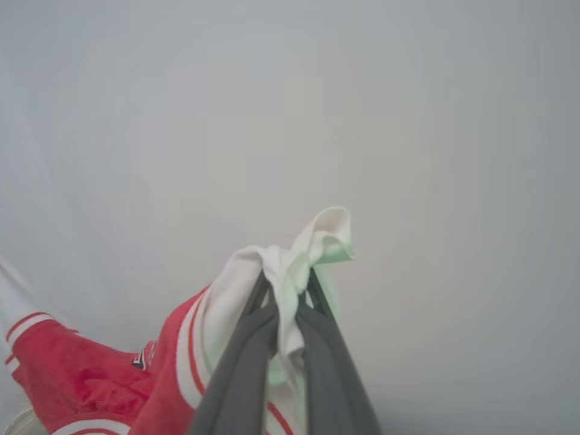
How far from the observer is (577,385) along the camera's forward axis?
416mm

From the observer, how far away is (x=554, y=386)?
0.42 m

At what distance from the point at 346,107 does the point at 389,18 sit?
104 millimetres

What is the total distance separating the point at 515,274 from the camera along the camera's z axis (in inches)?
15.90

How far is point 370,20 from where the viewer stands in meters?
0.34

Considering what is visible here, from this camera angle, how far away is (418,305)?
0.45 metres

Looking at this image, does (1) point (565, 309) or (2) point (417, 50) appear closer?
(2) point (417, 50)

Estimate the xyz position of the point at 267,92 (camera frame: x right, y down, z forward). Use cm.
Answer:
(-3.0, -17.1, 40.9)

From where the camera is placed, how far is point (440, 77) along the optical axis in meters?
0.34

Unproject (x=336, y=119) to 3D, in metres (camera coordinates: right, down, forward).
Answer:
(0.061, -0.128, 0.394)

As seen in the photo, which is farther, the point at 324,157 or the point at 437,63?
the point at 324,157

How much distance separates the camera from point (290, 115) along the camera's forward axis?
0.41 metres

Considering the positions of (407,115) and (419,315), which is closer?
(407,115)

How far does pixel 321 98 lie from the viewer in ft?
1.28

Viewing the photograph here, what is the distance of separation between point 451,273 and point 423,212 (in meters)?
0.10

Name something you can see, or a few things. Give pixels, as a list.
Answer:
- garment (78, 374)

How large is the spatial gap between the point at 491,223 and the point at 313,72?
0.30 meters

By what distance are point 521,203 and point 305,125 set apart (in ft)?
0.94
